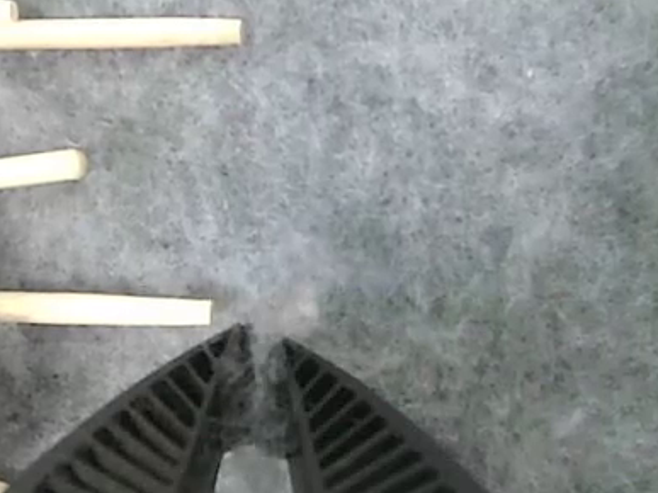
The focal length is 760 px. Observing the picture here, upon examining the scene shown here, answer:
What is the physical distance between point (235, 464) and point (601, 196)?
79 millimetres

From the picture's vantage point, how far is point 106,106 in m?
0.14

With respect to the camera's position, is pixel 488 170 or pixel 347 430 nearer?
pixel 347 430

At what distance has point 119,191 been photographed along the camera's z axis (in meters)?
0.14

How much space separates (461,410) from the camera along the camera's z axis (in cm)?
13.3

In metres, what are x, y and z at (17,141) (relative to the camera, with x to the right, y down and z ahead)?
(-0.060, -0.020, 0.145)

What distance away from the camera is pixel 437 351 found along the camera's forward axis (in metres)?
0.13

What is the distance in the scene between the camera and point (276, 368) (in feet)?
0.44

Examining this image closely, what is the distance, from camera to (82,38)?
0.469ft

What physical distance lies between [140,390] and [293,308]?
0.123 ft

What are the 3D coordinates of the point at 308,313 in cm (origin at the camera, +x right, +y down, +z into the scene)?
(-0.4, 1.2, 13.8)

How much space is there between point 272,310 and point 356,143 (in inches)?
1.34

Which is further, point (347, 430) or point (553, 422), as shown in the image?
point (553, 422)

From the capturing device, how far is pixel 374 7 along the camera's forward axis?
143 mm

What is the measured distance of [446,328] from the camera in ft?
0.44

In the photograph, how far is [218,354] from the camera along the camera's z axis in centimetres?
12.3

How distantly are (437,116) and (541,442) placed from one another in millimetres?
60

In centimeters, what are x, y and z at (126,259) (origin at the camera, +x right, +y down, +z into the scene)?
(-3.8, 0.2, 14.2)

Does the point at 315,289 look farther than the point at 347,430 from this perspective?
Yes

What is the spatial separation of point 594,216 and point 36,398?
105 mm

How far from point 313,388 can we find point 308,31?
0.221 feet
